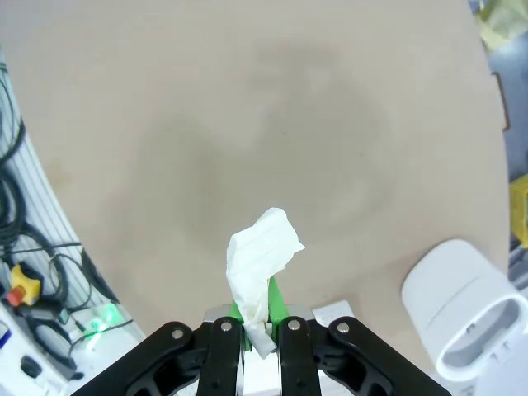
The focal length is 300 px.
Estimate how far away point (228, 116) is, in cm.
30.7
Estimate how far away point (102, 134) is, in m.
0.316
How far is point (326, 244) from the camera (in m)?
0.358
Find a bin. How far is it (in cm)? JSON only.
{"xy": [464, 307], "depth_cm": 25.5}
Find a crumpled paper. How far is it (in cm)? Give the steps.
Pixel: (261, 261)
Edges: (243, 325), (277, 208)
Size in pixels = √((277 - 243)² + (325 - 208)²) = 122 px
True size ≈ 5.0 cm
Distance from the camera = focal length · true size / size in pixels = 300 · 5.0 / 122 = 12.3 cm
